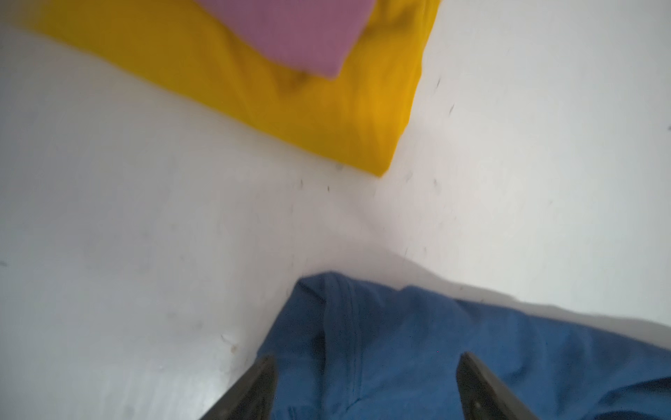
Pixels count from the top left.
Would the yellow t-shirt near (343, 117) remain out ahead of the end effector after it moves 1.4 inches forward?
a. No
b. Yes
b
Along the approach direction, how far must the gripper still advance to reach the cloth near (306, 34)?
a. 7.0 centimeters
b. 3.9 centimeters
b
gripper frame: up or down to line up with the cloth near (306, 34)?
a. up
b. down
a
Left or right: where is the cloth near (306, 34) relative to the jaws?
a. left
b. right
a
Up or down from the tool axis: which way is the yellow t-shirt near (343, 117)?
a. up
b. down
a
